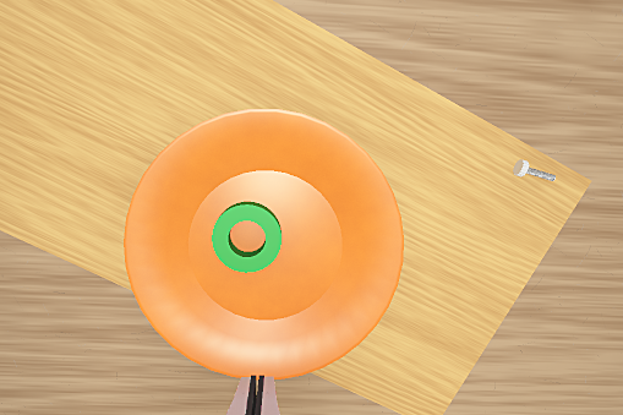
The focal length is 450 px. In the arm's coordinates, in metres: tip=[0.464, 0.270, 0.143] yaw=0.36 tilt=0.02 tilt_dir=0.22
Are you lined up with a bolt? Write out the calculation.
Bolt: at (525, 169)
Spot straight below the gripper: (267, 240)
Error right in the picture ~ 0.223 m
Error up in the picture ~ 0.059 m
Picture right, in the arm's axes = (cos(yaw), sin(yaw)) = (cos(0.36), sin(0.36)) = (0.936, 0.352)
Picture up, in the arm's axes = (-sin(yaw), cos(yaw)) = (-0.352, 0.936)
Move = error right * picture right + error up * picture up = 0.223 * (0.936, 0.352) + 0.059 * (-0.352, 0.936) = (0.188, 0.134) m
Target = tip + move = (0.464, 0.270) + (0.188, 0.134) = (0.652, 0.404) m
Length of the move = sqrt(0.188**2 + 0.134**2) = 0.231 m
Lined up (within 0.02 m)? 0.231 >= 0.02, so no
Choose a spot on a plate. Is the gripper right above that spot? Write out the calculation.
Plate: at (312, 263)
Spot straight below the gripper: (267, 240)
Error right in the picture ~ 0.040 m
Error up in the picture ~ -0.026 m
Picture right, in the arm's axes = (cos(yaw), sin(yaw)) = (cos(0.36), sin(0.36)) = (0.936, 0.352)
Picture up, in the arm's axes = (-sin(yaw), cos(yaw)) = (-0.352, 0.936)
Move = error right * picture right + error up * picture up = 0.040 * (0.936, 0.352) + (-0.026) * (-0.352, 0.936) = (0.047, -0.010) m
Target = tip + move = (0.464, 0.270) + (0.047, -0.010) = (0.511, 0.260) m
Length of the move = sqrt(0.047**2 + (-0.010)**2) = 0.048 m
Lined up (within 0.02 m)? 0.048 >= 0.02, so no
